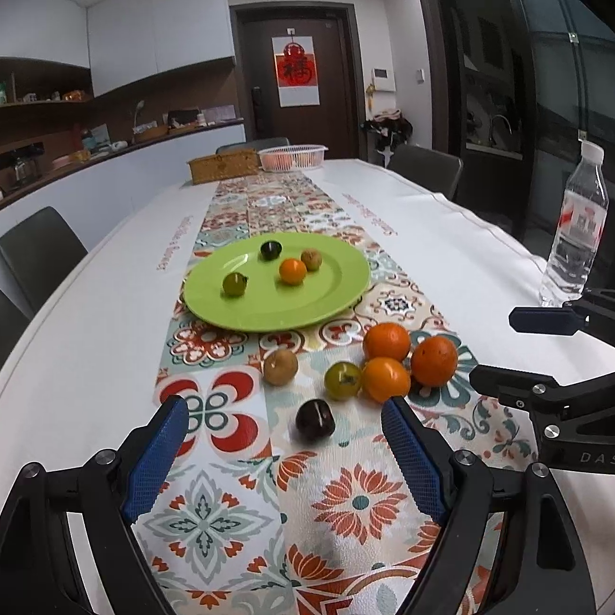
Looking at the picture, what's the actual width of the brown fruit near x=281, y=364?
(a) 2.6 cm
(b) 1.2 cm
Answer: (a)
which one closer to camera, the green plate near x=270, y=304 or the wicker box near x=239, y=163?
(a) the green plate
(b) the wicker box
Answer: (a)
